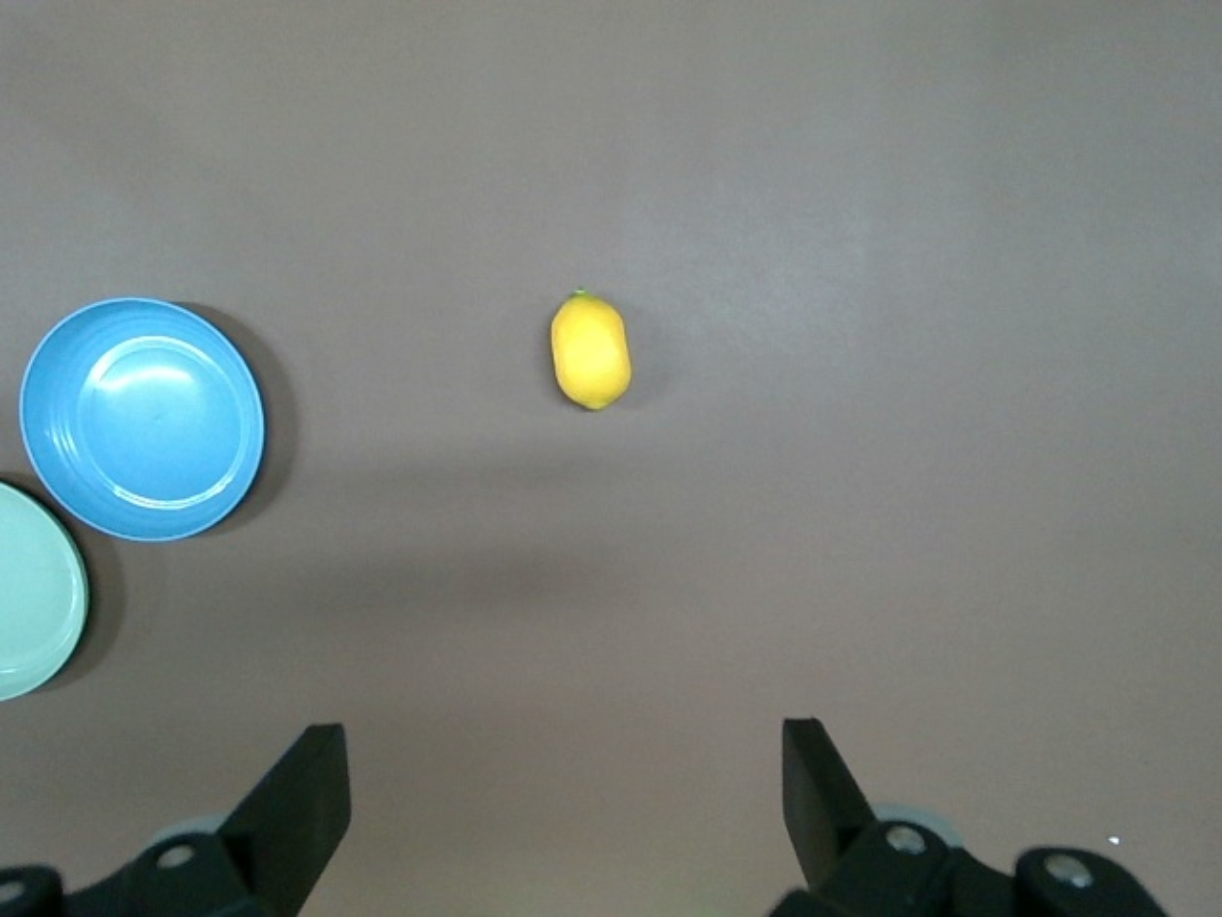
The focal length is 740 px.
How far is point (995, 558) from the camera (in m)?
0.631
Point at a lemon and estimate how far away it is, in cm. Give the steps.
Location: (587, 325)
Edge pixels: (581, 290), (599, 409)
Size in pixels = √((599 - 581)² + (409 - 290)²) = 120 px
Actual size ≈ 9.3 cm
Depth = focal length × actual size / size in pixels = 740 × 9.3 / 120 = 57.4 cm
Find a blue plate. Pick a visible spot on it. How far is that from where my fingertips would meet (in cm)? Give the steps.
Where the fingertips would meet: at (567, 730), depth ≈ 16.4 cm
Blue plate: at (142, 409), depth ≈ 61.7 cm
Ahead = object depth - fingertip depth = 61.7 - 16.4 = 45.3 cm
Right of the fingertips ≈ -38.8 cm
Down from the fingertips ≈ -10.3 cm
Distance = √(ahead² + right² + down²) = √(45.3² + (-38.8)² + (-10.3)²) = 60.5 cm
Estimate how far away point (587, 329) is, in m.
0.554
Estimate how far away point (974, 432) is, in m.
0.616
